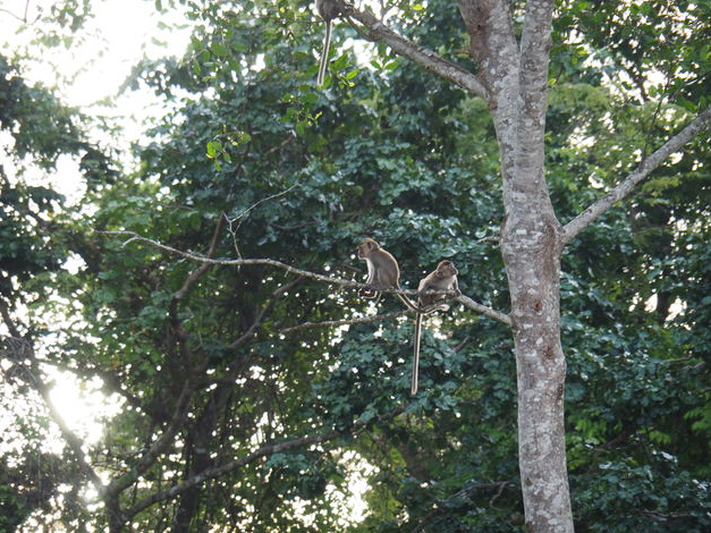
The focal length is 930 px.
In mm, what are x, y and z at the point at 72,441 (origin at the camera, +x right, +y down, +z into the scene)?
(-3412, 2109, 11251)

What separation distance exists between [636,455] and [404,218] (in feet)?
11.0

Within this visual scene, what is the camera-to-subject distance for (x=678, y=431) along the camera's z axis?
10.2 metres

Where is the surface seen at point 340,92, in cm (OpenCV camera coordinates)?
(-17, -197, 1058)

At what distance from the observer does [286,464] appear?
994 cm

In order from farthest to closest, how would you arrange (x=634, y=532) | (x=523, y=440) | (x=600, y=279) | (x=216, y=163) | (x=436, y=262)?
(x=600, y=279) > (x=436, y=262) > (x=634, y=532) > (x=216, y=163) > (x=523, y=440)

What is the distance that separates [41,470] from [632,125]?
830cm

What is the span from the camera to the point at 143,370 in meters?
12.3

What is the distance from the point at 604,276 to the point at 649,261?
1276mm

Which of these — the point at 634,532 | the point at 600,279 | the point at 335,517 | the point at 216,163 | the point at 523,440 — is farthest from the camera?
the point at 335,517

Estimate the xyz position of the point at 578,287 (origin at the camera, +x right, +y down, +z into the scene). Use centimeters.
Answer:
(218, 20, 913)

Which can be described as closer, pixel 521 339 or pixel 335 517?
pixel 521 339

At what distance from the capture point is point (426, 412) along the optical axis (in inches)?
342

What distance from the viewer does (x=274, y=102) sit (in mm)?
10134

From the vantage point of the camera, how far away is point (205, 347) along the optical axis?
11.0m

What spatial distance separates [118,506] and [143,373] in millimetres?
1923

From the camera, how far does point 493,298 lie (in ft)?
30.8

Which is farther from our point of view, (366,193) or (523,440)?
(366,193)

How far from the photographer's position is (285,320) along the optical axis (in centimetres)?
1295

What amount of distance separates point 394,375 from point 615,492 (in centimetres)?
232

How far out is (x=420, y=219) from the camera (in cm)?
930

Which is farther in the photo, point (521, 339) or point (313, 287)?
point (313, 287)

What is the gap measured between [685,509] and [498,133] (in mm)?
4104
